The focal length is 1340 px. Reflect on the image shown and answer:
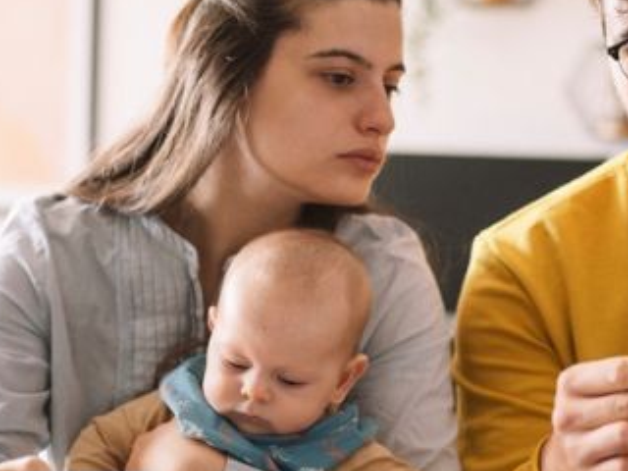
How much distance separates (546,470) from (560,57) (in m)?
2.42

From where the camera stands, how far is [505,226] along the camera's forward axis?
1596 mm

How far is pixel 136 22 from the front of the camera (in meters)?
3.92

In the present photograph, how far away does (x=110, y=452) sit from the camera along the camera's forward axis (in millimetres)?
1386

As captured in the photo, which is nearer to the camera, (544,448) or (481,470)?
(544,448)

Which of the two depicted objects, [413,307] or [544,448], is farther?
[413,307]

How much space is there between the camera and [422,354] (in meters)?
1.47

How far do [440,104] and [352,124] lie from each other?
2.14 metres

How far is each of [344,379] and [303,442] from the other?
3.4 inches

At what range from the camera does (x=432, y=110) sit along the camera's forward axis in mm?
3549

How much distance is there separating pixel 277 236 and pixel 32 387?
0.96 feet

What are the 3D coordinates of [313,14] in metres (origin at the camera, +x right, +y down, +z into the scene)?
(0.00, -0.24, 1.46)

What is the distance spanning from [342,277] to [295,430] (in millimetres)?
165

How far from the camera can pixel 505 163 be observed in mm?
2846

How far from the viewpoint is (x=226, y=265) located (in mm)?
1533

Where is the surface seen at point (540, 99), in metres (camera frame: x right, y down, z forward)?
(0.59, -0.36, 3.49)

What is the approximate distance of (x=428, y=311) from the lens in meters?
1.50

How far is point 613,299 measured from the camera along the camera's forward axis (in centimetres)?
150

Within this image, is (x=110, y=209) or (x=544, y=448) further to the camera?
(x=110, y=209)

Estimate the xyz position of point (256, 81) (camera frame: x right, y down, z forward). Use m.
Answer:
(-0.06, -0.17, 1.47)

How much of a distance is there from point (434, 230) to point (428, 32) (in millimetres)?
887
